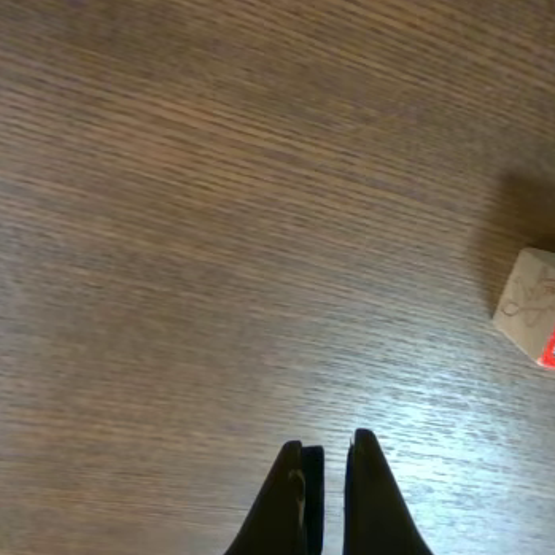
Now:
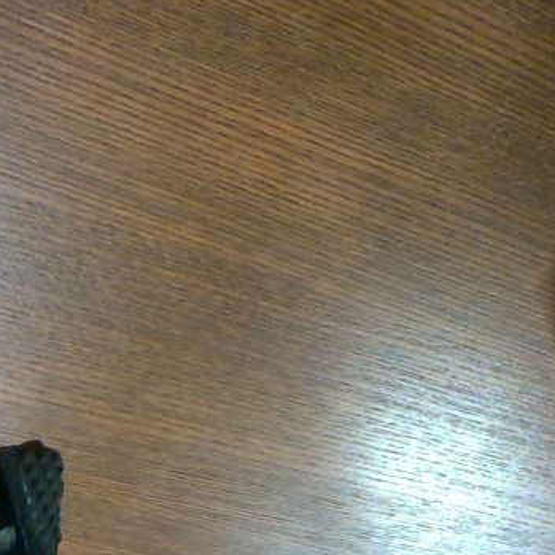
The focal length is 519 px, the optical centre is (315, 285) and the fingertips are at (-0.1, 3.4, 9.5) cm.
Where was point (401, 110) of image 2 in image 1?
[303, 84]
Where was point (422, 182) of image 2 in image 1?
[333, 156]
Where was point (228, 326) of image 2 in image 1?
[152, 321]
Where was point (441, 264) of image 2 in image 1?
[362, 238]
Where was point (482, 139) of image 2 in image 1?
[389, 108]
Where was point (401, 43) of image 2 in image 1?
[295, 15]
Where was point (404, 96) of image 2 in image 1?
[304, 69]
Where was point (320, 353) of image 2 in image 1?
[251, 339]
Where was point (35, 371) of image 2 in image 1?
out of view
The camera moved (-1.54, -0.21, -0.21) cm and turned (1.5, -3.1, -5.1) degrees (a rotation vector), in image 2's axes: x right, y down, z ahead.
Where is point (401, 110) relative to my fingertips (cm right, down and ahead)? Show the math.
In image 1: (303, 84)
Lens distortion: small
Corrected for the turn = (303, 84) rotated by (-1.5, 3.1, 5.1) degrees = (348, 100)
Disparity in x = 348 - 401 = -53 px
Pixels from centre = 348 - 315 = 33 px
Depth = (focal length × move right - pixels from centre × move ahead) / disparity = (519 × (-1.54) - 33 × (-0.21)) / (-53) = (-799.26 - (-6.93)) / (-53) = -792.33 / (-53) = 14.9 cm
Right of the camera = (x - centre x) × depth / focal length = (401 - 315) × 14.9 / 519 = 2.5 cm
Down from the camera = (y - centre y) × depth / focal length = (110 - 285) × 14.9 / 519 = -5.0 cm
Offset = (right, down, depth) - fingertips = (2.5, -5.0, 14.9) - (-0.1, 3.4, 9.5) = (2.6, -8.4, 5.4) cm
Between the fingers? no
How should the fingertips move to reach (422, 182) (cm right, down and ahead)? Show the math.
In image 1: (333, 156)
Lens distortion: small
Corrected for the turn = (333, 156) rotated by (-1.5, 3.1, 5.1) degrees = (372, 173)
Disparity in x = 372 - 422 = -50 px
Pixels from centre = 372 - 315 = 57 px
Depth = (focal length × move right - pixels from centre × move ahead) / disparity = (519 × (-1.54) - 57 × (-0.21)) / (-50) = (-799.26 - (-11.97)) / (-50) = -787.29 / (-50) = 15.7 cm
Right of the camera = (x - centre x) × depth / focal length = (422 - 315) × 15.7 / 519 = 3.2 cm
Down from the camera = (y - centre y) × depth / focal length = (182 - 285) × 15.7 / 519 = -3.1 cm
Offset = (right, down, depth) - fingertips = (3.2, -3.1, 15.7) - (-0.1, 3.4, 9.5) = (3.3, -6.5, 6.2) cm
Between the fingers? no
